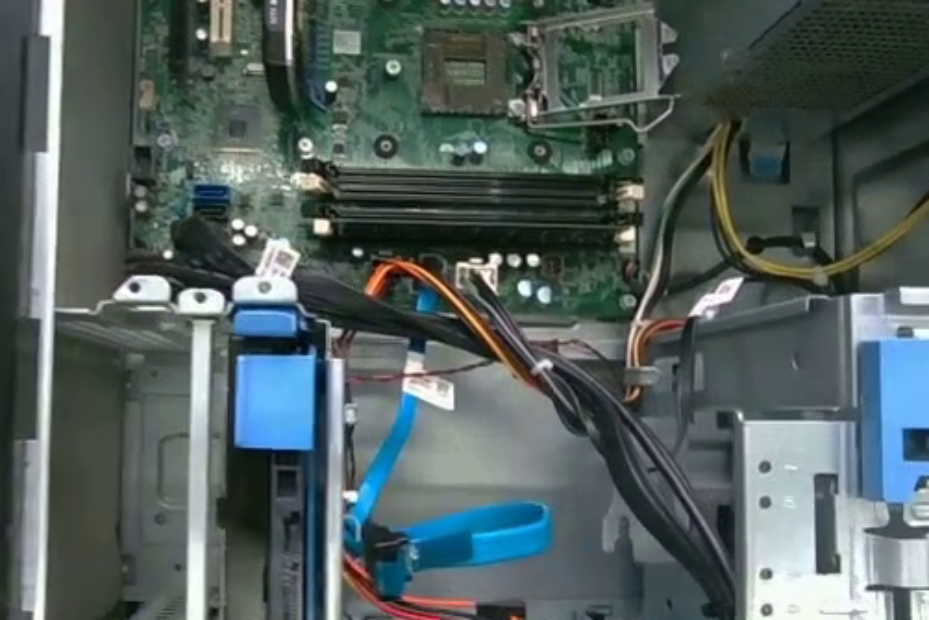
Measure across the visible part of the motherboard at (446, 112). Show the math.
True span: about 23.9 cm
Edge pixels: (138, 96), (642, 123)
Apparent span = sqrt((642 - 138)^2 + (123 - 96)^2) = 505 px
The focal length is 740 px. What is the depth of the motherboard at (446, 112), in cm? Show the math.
Depth = focal length * true span / apparent span = 740 * 23.9 / 505 = 35.0 cm
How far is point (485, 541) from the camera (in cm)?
17.4
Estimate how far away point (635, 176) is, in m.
0.355
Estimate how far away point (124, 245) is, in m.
0.332
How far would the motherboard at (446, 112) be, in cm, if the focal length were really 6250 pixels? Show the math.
Depth = focal length * true span / apparent span = 6250 * 23.9 / 505 = 295.8 cm
